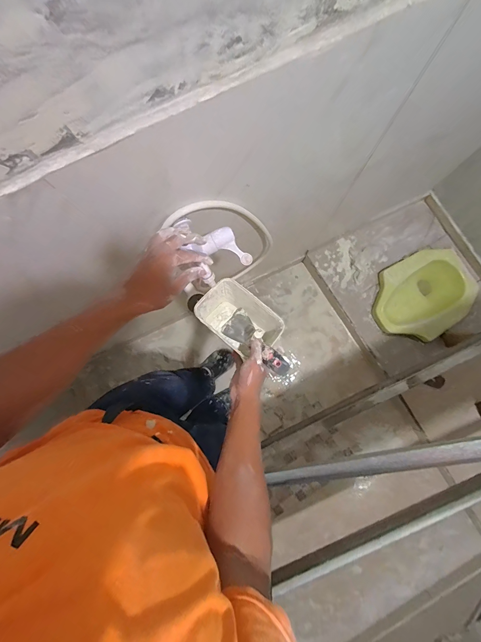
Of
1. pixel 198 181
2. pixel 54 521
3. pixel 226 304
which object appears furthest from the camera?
pixel 226 304

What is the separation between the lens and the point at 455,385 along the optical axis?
1262mm

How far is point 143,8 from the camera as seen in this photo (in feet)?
0.831

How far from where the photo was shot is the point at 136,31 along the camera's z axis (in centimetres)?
26.7

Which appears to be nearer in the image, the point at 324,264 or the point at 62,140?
the point at 62,140

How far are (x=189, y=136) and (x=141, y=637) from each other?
0.497 m

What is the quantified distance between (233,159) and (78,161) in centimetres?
23.6

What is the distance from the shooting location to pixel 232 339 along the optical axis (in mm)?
645

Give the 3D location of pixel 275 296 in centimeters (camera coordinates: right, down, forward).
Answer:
(16.9, -12.0, 140.1)

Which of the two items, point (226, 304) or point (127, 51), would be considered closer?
point (127, 51)

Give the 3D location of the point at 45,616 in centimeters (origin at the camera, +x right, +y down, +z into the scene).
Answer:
(-11.6, 17.6, 17.3)

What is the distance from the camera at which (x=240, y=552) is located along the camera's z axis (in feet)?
1.252

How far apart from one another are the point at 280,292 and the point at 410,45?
3.352 feet

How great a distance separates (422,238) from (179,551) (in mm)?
1491

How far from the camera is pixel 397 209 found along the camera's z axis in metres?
1.298

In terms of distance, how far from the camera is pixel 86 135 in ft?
1.103

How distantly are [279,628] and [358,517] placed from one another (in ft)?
4.046

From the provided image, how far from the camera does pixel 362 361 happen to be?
132.1cm

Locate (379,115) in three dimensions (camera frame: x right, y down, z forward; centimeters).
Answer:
(26.1, -38.6, 54.7)

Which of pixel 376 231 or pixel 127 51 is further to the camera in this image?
pixel 376 231

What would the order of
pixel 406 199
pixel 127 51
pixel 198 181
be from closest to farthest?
1. pixel 127 51
2. pixel 198 181
3. pixel 406 199

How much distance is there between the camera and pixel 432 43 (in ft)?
1.428

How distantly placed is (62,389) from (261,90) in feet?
1.536
